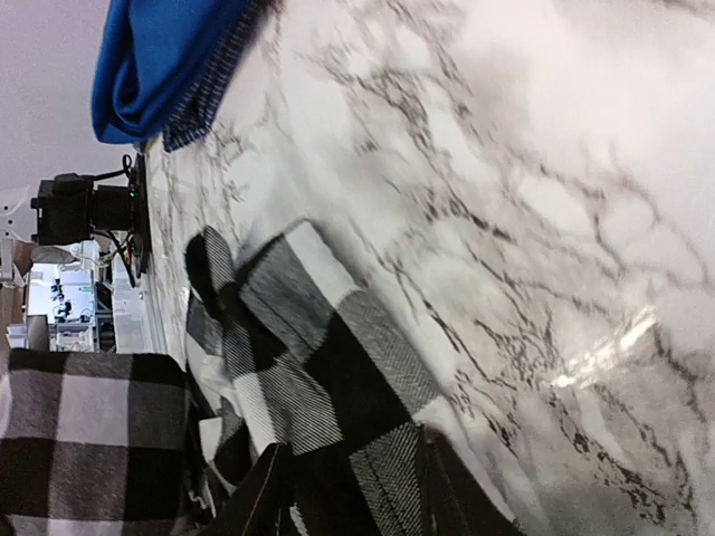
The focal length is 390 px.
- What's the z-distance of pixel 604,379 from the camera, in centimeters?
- Around 6.4 centimetres.
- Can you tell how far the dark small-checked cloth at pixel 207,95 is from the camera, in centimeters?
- Around 23.2 centimetres.
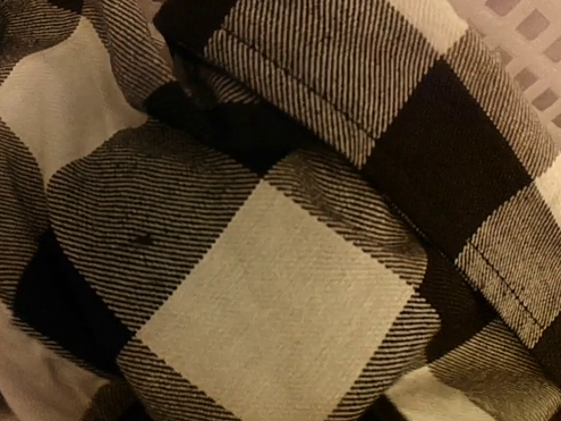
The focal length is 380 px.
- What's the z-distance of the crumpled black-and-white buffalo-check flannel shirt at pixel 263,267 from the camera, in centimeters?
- Around 6.9 centimetres.
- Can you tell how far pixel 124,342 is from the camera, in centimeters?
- Around 6.3 centimetres.
